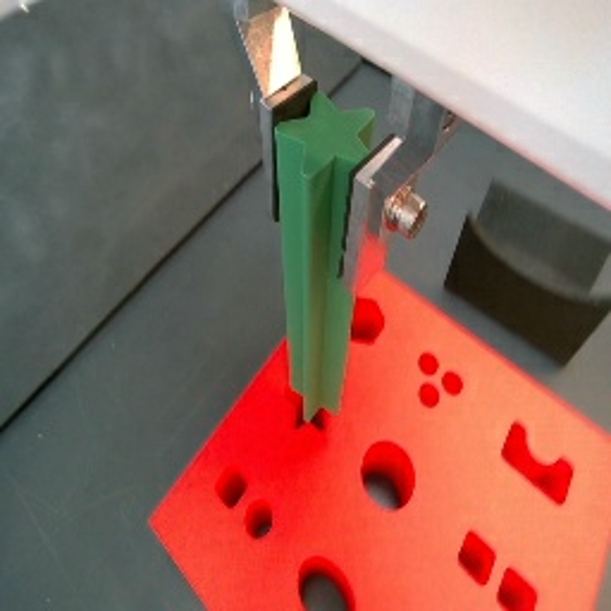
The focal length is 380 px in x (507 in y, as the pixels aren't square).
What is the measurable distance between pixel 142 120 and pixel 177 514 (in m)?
0.299

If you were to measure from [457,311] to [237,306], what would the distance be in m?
0.217

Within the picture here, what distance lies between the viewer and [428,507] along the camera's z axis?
24.0 centimetres

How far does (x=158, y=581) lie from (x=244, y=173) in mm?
334

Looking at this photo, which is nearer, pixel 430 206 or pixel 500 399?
pixel 500 399

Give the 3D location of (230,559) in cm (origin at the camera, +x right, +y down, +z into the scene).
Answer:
(-4.2, 11.6, 22.9)

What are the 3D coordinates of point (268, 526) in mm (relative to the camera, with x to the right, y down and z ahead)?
(-22, 120, 274)

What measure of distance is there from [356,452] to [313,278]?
139 millimetres

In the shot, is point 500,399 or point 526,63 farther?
point 500,399

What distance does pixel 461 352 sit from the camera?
290mm

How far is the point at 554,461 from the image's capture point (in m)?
0.250

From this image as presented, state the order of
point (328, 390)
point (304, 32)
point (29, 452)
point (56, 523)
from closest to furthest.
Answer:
point (328, 390) → point (56, 523) → point (29, 452) → point (304, 32)

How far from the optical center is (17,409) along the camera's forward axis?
0.326 m

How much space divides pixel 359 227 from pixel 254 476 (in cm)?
17.8

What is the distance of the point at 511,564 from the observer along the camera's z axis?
223 millimetres

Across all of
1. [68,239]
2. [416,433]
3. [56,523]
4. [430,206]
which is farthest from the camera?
[430,206]

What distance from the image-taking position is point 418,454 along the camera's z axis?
0.836 ft

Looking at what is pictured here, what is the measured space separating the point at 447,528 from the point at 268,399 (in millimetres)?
135

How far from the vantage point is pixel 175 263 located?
1.331ft

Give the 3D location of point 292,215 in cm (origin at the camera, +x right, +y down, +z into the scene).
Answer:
(-0.2, -2.7, 14.5)

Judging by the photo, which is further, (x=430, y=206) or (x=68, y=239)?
(x=430, y=206)

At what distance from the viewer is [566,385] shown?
0.328 m

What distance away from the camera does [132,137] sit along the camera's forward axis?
38.2 centimetres
